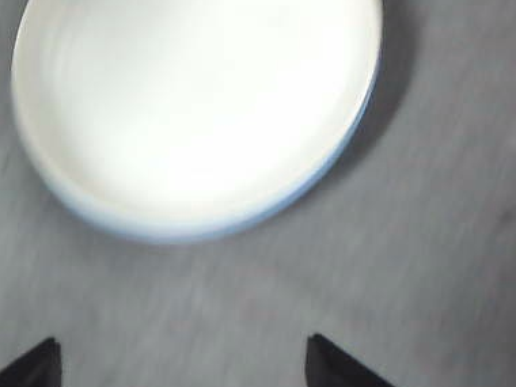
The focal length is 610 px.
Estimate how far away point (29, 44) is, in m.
0.360
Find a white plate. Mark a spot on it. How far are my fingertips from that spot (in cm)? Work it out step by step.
Where the fingertips would meet: pixel (185, 357), depth ≈ 12.3 cm
White plate: pixel (194, 54), depth ≈ 34.7 cm
Ahead = object depth - fingertip depth = 34.7 - 12.3 = 22.4 cm
Right of the fingertips ≈ 0.7 cm
Down from the fingertips ≈ -11.8 cm
Total distance = sqrt(ahead^2 + right^2 + down^2) = sqrt(22.4^2 + 0.7^2 + (-11.8)^2) = 25.3 cm
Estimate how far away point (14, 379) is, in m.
0.102
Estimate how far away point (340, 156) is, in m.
0.311
